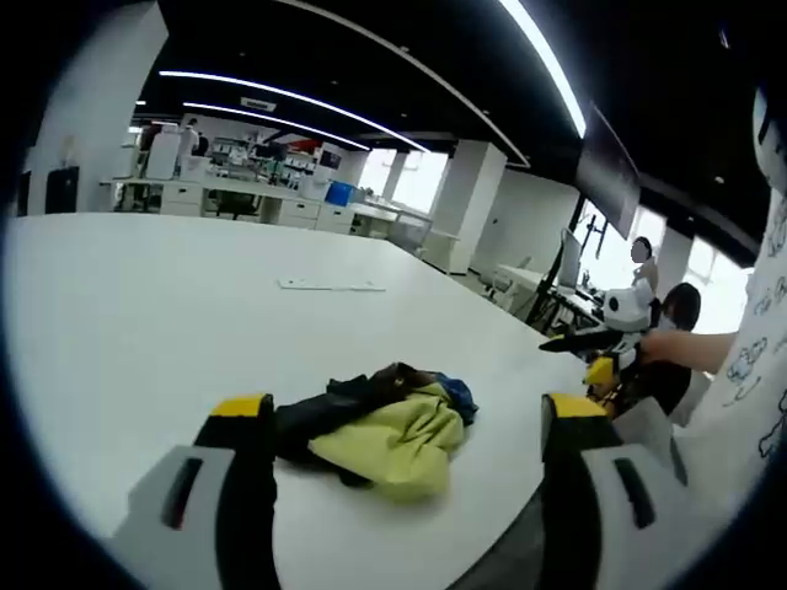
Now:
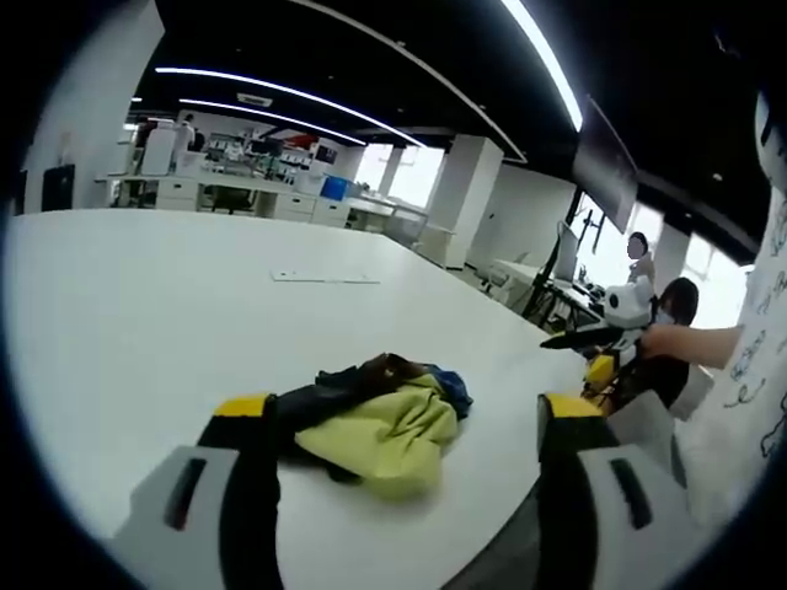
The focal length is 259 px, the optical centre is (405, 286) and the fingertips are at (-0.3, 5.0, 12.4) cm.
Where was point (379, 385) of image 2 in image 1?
[389, 394]
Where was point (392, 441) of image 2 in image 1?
[403, 447]
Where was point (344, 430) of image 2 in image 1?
[357, 437]
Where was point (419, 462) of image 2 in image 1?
[428, 468]
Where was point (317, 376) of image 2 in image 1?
[328, 385]
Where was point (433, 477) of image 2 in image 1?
[441, 482]
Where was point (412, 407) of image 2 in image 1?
[421, 415]
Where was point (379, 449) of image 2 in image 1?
[390, 455]
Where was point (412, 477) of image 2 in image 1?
[421, 482]
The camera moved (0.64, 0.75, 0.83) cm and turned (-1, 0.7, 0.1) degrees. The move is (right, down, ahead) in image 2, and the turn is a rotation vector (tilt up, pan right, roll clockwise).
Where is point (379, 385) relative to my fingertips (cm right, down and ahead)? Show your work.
In image 1: (389, 394)
Lens distortion: small
Corrected for the turn = (389, 394) rotated by (1, -0.7, -0.1) degrees = (386, 389)
Disparity in x = 386 - 379 = 7 px, too small to triangulate
Estimated depth ≈ 24.6 cm
Right of the camera ≈ -2.6 cm
Down from the camera ≈ 10.0 cm
From the fingertips = (right, down, depth) - fingertips = (-2.6, 10.0, 24.6) - (-0.3, 5.0, 12.4) = (-2.3, 5.0, 12.2) cm
Is that point where the fingertips would close? no
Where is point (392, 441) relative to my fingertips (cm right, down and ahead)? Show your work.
In image 1: (403, 447)
Lens distortion: too large to triangulate
Estimated depth ≈ 21.7 cm
Right of the camera ≈ -1.2 cm
Down from the camera ≈ 15.0 cm
From the fingertips = (right, down, depth) - fingertips = (-1.2, 15.0, 21.7) - (-0.3, 5.0, 12.4) = (-0.9, 10.0, 9.3) cm
Is that point where the fingertips would close? no
